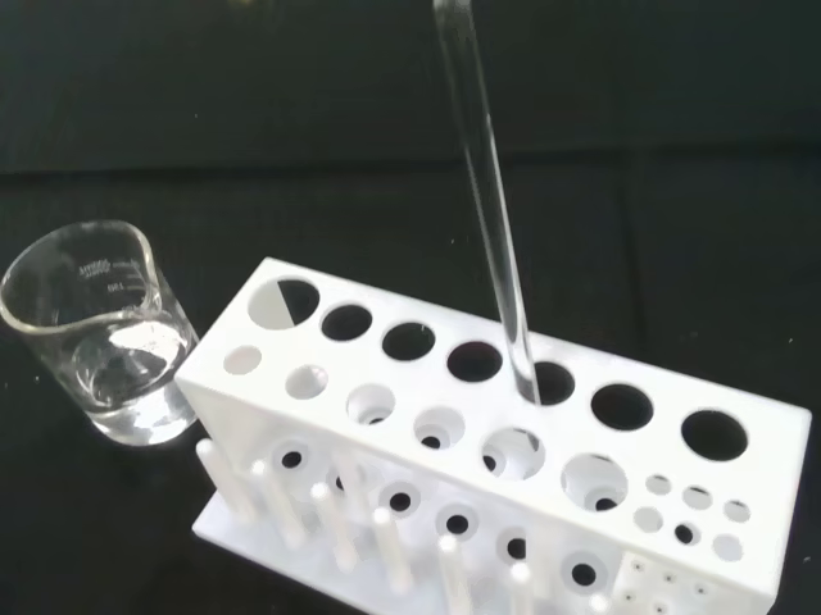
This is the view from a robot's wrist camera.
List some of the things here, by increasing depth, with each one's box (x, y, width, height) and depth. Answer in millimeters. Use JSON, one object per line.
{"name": "glass stirring rod", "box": [434, 0, 105, 404], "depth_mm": 187}
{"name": "white test tube rack", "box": [176, 259, 635, 356], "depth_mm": 286}
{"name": "clear glass beaker", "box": [0, 220, 198, 226], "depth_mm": 392}

